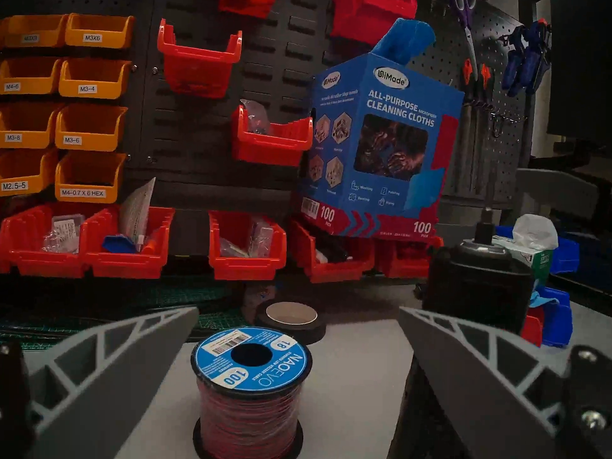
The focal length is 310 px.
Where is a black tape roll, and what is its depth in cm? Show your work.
Location: (290, 318)
Endpoints: (259, 305), (325, 333)
Apparent size = √((325 − 259)² + (333 − 305)²) = 72 px
Actual size ≈ 11.2 cm
Depth = focal length × actual size / apparent size = 310 × 11.2 / 72 = 48.2 cm
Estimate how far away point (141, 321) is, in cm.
8.7
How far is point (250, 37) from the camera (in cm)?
52.0
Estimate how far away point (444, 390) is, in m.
0.083
